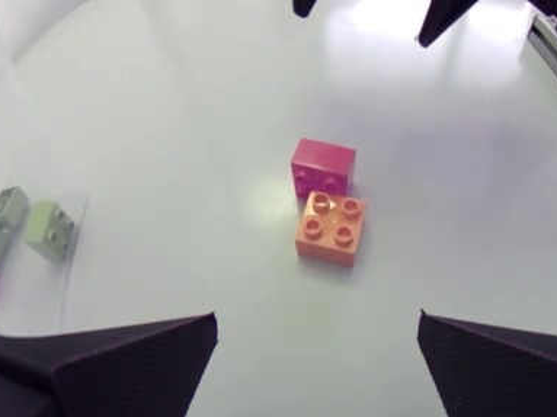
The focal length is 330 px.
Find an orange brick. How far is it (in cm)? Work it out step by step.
Location: (327, 233)
Edge pixels: (322, 259), (337, 196)
Span in the image = √((337 − 322)² + (259 − 196)²) = 65 px
True span ≈ 3.4 cm
Distance from the camera = focal length × true span ÷ span in the image = 330 × 3.4 ÷ 65 = 17.3 cm
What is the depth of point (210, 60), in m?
0.269
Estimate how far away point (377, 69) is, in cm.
25.2
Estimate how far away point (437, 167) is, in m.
0.205
